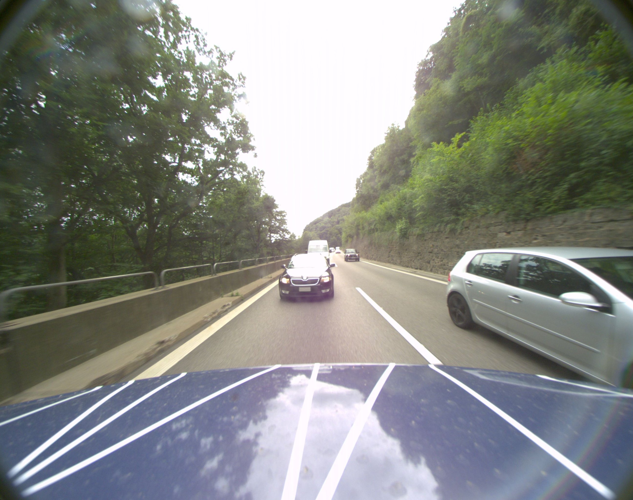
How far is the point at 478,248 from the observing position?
896cm

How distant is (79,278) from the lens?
521 inches

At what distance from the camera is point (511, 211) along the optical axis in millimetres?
7597

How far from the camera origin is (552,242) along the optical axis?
20.2 feet

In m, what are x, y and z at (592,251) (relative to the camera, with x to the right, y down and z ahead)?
(6.41, -0.02, 5.18)

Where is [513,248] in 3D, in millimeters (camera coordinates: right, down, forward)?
(6469, -141, 7336)

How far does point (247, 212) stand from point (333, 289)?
19680 millimetres

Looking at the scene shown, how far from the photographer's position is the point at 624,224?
15.5 feet

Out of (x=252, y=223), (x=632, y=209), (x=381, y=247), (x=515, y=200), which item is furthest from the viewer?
(x=252, y=223)

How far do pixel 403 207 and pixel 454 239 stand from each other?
7.24 metres

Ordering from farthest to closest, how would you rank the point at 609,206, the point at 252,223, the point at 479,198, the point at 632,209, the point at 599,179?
the point at 252,223, the point at 479,198, the point at 599,179, the point at 609,206, the point at 632,209

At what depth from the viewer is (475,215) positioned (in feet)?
30.8

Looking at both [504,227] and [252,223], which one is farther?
[252,223]

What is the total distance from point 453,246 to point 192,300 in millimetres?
11068

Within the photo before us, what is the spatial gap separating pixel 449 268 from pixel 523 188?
5.48 m

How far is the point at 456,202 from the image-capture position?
1107 centimetres

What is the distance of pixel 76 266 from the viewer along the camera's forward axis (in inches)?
534

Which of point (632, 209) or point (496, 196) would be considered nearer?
point (632, 209)

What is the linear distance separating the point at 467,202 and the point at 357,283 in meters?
6.10

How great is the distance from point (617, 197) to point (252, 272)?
1175 cm

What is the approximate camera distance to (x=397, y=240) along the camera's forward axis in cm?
1843

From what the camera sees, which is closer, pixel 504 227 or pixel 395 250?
pixel 504 227

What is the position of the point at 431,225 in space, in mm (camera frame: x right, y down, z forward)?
(6759, -1595, 13241)
